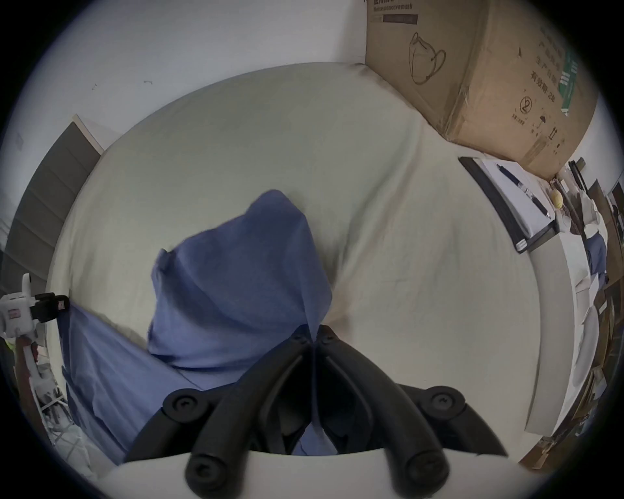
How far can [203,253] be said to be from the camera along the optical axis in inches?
5.79

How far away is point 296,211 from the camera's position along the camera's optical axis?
0.535 ft

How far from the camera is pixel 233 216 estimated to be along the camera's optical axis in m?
0.170

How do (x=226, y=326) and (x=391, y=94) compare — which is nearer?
(x=226, y=326)

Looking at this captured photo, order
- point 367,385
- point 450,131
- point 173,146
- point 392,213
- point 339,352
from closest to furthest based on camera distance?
point 367,385, point 339,352, point 392,213, point 450,131, point 173,146

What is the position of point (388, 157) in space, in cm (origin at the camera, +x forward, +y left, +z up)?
(19.3, -9.3, 11.1)

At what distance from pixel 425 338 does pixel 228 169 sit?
27.0cm

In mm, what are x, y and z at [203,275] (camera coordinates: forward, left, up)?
(140, 92, -21)

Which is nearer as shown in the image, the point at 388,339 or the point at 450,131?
the point at 388,339

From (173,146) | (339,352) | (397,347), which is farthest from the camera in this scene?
(173,146)

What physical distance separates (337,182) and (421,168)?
112 millimetres

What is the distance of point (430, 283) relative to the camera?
0.440 feet

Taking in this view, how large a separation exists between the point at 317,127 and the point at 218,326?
266 millimetres

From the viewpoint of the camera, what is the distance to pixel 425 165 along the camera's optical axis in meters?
0.188

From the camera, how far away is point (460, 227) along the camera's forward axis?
0.501 ft

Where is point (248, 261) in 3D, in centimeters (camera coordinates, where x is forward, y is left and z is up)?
(14.4, 5.1, -0.9)

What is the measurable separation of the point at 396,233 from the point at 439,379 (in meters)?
0.134

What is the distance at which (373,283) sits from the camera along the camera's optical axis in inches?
5.41

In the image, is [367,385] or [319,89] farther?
[319,89]

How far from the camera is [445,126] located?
0.211 metres

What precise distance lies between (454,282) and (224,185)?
0.257 metres

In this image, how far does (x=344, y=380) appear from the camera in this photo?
60mm

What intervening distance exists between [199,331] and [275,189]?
0.147 m
